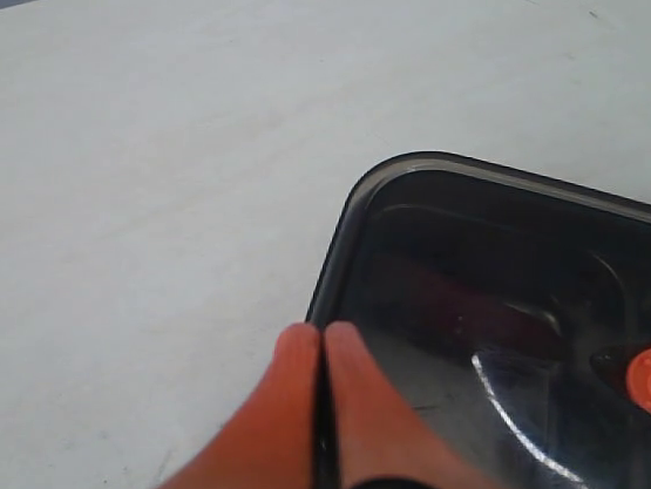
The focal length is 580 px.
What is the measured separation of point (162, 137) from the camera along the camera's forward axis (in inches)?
13.54

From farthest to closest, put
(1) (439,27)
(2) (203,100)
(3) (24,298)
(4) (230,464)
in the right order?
(1) (439,27)
(2) (203,100)
(3) (24,298)
(4) (230,464)

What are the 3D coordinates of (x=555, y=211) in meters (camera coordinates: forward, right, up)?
(0.252, 0.099, 0.014)

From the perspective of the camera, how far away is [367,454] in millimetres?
73

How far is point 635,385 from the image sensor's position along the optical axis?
0.225 m

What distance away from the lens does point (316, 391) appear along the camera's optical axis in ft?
0.306

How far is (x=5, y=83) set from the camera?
0.355m

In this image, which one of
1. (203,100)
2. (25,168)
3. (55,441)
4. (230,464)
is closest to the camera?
(230,464)

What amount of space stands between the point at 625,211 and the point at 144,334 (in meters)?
0.222

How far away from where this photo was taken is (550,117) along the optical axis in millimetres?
383

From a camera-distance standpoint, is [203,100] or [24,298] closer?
[24,298]

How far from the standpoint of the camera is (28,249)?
0.297 m

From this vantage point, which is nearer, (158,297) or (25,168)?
(158,297)

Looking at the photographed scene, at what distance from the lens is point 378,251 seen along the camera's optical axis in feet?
0.802

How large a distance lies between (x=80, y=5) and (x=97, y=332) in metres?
0.252

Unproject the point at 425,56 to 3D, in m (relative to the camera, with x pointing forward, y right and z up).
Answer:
(0.405, 0.071, 0.133)

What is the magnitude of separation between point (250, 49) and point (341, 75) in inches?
2.61

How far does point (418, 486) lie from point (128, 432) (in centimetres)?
22.0

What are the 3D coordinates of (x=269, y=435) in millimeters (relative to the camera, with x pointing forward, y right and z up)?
(78, -7, -25)

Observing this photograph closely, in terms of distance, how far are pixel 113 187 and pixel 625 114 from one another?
333 mm

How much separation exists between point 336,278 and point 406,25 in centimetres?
26.6

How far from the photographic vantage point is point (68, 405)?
0.852 ft

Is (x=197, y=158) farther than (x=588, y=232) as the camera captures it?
Yes
